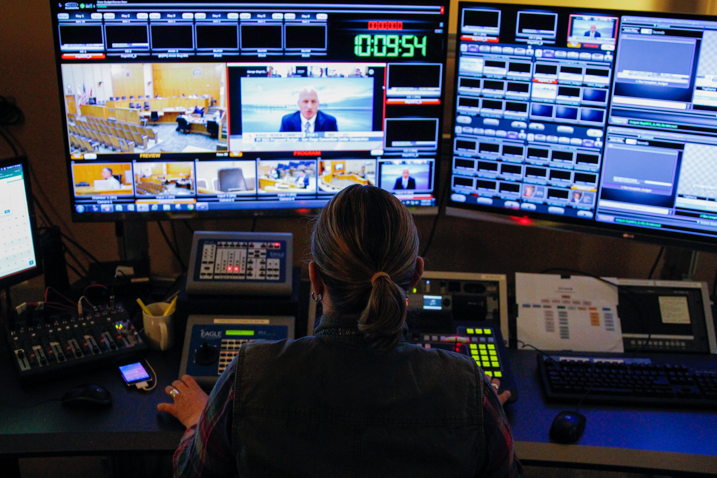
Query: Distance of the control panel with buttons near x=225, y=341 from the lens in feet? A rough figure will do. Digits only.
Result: 7
